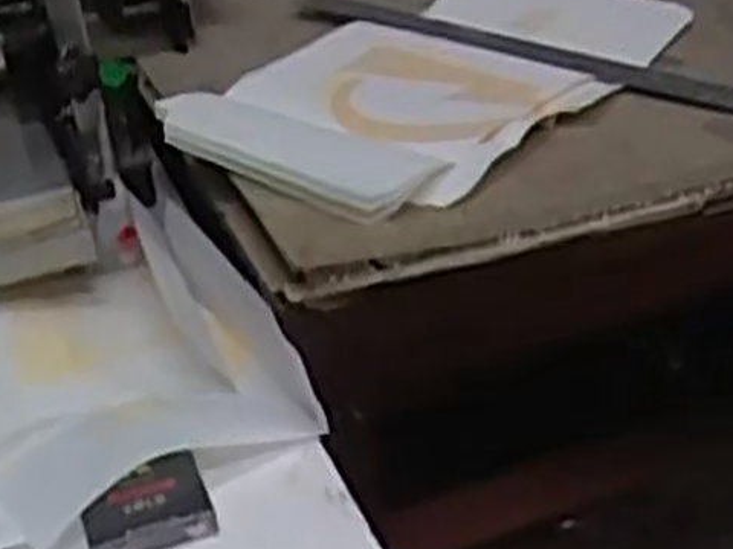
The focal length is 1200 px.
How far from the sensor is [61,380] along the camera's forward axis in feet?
2.197

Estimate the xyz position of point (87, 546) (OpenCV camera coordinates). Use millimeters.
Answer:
(-132, 129, 564)

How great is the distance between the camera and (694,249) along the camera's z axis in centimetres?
68.0

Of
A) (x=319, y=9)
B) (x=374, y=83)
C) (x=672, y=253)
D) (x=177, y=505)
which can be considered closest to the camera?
(x=177, y=505)

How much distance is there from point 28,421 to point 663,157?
0.376 metres

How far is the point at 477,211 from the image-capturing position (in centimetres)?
63.3

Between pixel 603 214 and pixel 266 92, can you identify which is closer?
pixel 603 214

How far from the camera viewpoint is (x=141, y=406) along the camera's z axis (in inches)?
24.54

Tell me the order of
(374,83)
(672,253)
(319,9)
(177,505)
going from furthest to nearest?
(319,9) → (374,83) → (672,253) → (177,505)

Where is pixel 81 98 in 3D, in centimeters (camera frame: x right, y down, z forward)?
(-17.9, -11.1, 75.1)

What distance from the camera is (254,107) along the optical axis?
28.09 inches

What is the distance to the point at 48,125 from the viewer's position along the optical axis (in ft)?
2.559

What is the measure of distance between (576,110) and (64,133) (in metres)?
0.326

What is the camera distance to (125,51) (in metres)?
0.919

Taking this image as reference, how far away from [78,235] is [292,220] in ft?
0.531

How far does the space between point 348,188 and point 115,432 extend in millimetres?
175

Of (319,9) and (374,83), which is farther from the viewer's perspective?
(319,9)

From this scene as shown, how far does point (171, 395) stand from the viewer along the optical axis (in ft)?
2.089

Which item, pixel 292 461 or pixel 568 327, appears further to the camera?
pixel 568 327

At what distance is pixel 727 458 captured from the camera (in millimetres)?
1308

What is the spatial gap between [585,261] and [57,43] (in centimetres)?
35.5

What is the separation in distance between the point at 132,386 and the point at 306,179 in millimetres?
147

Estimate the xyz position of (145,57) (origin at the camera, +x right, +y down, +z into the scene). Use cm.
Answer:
(-16.9, -16.6, 91.7)
